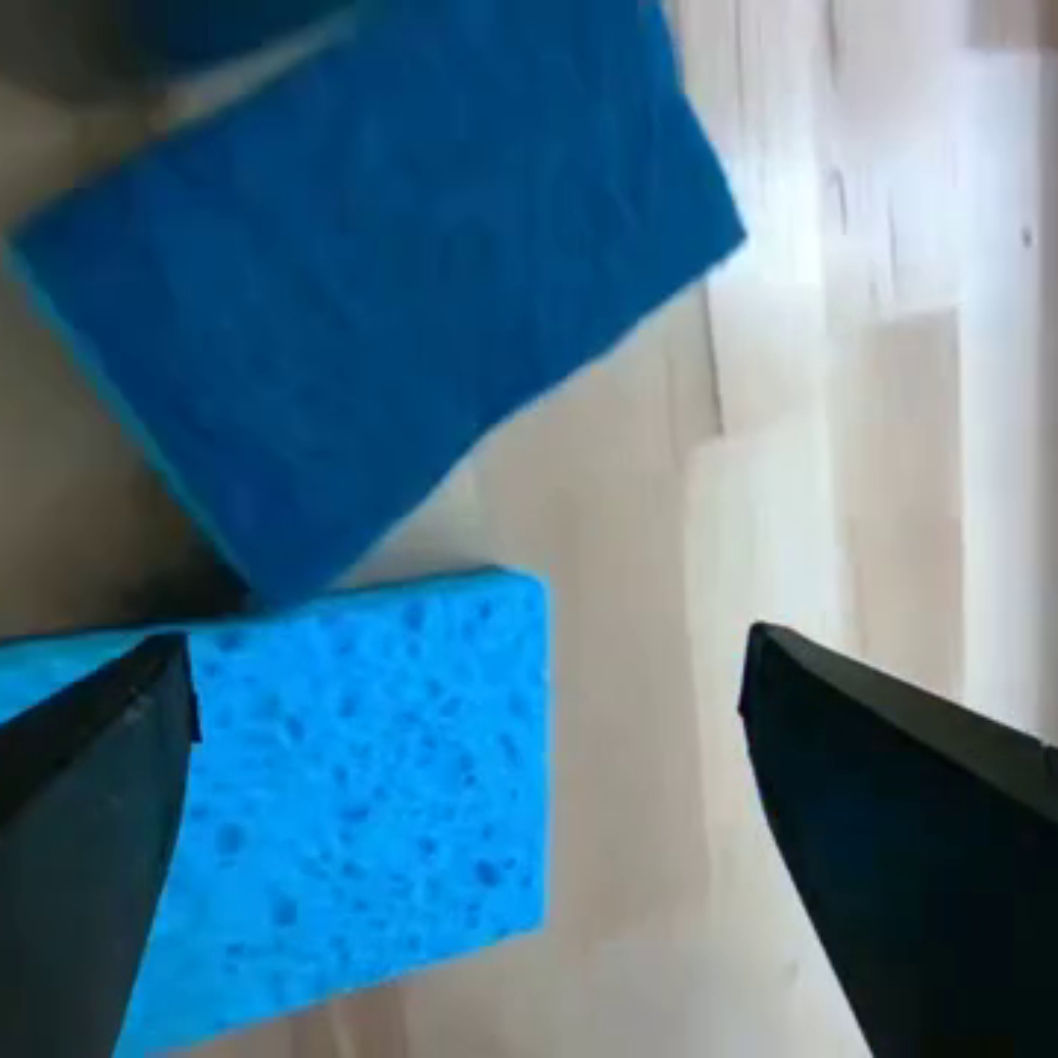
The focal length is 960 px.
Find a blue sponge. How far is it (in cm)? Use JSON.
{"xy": [365, 260], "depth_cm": 13.7}
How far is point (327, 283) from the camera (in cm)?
13.6
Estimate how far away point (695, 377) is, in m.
0.19
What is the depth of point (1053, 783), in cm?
7.0
